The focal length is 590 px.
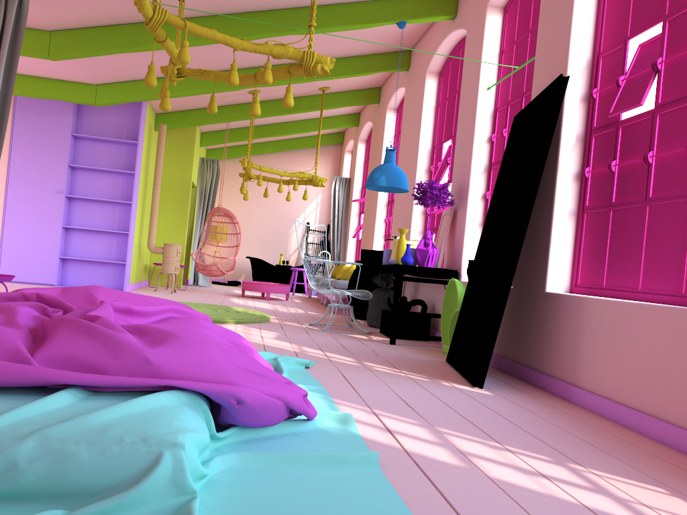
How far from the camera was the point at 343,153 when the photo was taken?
1488cm

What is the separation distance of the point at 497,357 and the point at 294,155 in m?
10.9

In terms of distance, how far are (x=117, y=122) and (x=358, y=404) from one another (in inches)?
304

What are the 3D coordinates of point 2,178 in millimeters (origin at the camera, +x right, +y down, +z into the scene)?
(-5098, -1281, 8890)

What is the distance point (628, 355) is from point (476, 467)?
5.08 feet

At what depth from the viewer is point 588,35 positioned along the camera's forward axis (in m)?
4.44

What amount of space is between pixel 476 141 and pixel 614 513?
4677 millimetres

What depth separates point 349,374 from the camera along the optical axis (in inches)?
163

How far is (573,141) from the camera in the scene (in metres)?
4.43

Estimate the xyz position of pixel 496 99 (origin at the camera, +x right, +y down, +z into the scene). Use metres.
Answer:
(1.59, -1.71, 6.17)

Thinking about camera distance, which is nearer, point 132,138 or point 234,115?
point 132,138

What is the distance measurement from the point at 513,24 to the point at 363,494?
17.6ft

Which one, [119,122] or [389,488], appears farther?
[119,122]

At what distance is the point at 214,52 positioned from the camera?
25.6 feet

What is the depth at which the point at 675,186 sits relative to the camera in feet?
11.4

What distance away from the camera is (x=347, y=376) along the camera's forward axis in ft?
13.3

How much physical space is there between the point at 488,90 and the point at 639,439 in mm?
4124

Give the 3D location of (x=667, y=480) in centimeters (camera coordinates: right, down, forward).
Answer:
(134, 89, 245)

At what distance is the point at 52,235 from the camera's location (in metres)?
9.00

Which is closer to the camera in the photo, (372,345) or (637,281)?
(637,281)

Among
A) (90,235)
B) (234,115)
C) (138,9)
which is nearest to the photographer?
(138,9)

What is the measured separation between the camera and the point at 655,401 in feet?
10.4

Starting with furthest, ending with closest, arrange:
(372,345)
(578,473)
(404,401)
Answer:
(372,345) > (404,401) > (578,473)
